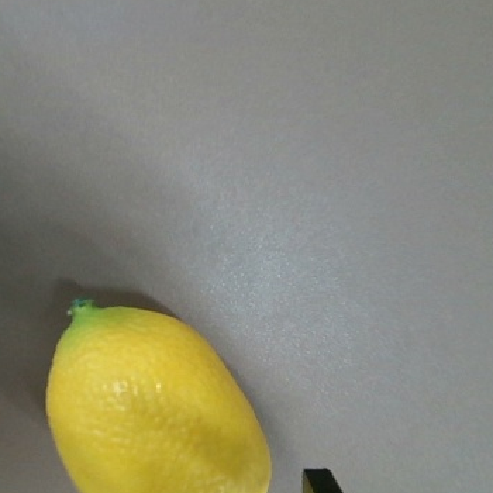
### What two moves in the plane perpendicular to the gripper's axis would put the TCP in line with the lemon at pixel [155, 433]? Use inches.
About 0.2 inches to the right and 0.7 inches up.

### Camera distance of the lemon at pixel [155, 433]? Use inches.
Estimated at 6.1 inches.

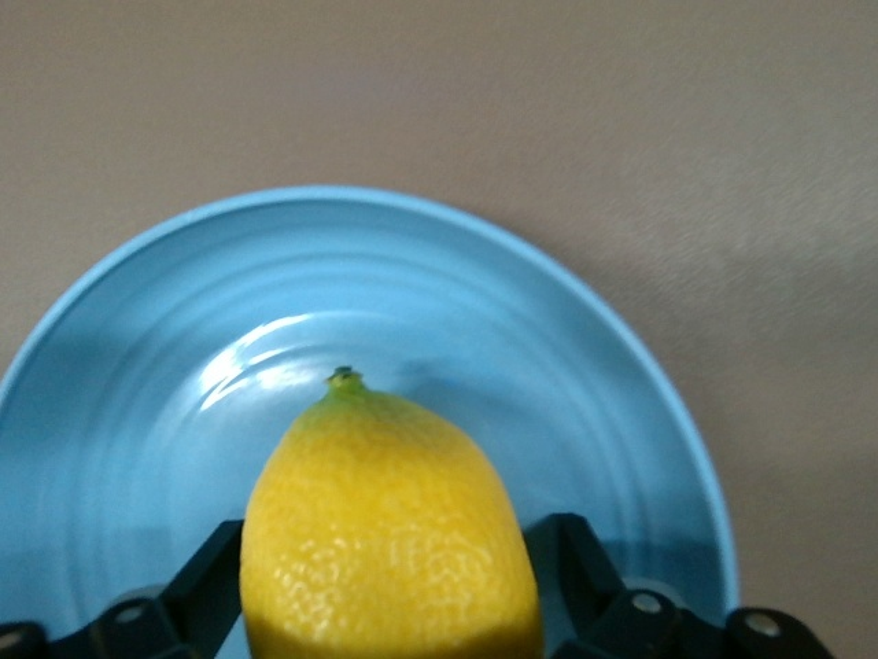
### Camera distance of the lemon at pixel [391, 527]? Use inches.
Estimated at 4.0 inches.

